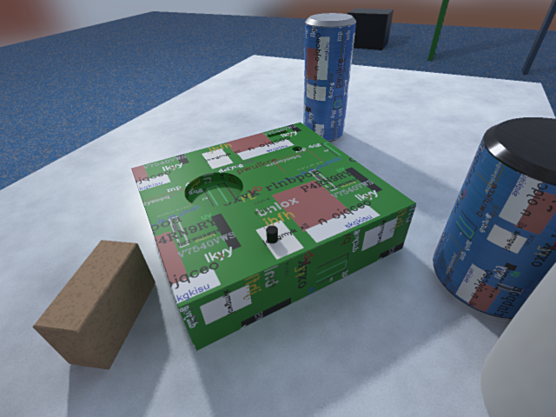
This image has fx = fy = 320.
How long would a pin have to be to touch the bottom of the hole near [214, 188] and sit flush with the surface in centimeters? 0.9 cm.
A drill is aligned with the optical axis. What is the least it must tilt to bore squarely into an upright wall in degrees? 40°.
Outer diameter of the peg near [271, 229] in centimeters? 0.8 cm.
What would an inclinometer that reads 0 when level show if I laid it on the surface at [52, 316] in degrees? 0°.
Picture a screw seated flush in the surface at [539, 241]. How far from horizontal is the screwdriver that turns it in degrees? 0°.
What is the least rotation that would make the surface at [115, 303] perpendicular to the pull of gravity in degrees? 90°.
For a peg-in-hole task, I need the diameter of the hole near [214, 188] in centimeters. 4.6 cm.
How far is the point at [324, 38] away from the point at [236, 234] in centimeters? 23.3 cm.
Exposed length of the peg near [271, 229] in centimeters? 0.9 cm.
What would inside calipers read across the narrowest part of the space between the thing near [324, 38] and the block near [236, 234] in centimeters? 4.6 cm.
